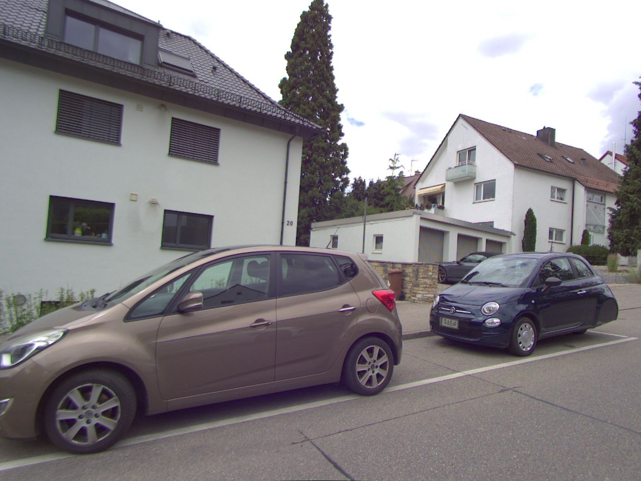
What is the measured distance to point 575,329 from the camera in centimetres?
744

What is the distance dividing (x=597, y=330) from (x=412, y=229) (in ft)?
29.4

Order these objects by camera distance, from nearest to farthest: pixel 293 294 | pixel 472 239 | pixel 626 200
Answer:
1. pixel 293 294
2. pixel 472 239
3. pixel 626 200

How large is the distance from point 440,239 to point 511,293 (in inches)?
498

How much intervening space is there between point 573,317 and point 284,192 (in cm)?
998

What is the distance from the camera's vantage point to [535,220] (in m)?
26.4

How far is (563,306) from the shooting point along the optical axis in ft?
20.9

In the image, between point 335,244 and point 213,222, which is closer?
point 213,222

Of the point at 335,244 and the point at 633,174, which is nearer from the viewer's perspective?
the point at 335,244

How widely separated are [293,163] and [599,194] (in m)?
25.2

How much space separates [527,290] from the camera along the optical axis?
603 centimetres

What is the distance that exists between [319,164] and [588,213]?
2134 centimetres

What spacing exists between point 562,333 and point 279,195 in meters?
9.70

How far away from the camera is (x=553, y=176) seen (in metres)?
27.1

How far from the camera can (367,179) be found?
4506 centimetres

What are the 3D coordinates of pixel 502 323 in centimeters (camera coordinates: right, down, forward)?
(265, 116, 572)

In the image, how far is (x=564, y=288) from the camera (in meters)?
6.38

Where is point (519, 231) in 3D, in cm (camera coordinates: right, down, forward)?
(1305, -59, 2574)

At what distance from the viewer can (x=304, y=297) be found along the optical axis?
13.0 ft

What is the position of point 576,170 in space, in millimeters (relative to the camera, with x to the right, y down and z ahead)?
(18874, -4983, 28952)

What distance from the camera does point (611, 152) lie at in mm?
41283

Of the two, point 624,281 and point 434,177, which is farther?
point 434,177

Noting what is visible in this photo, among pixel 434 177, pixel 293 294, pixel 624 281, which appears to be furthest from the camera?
pixel 434 177
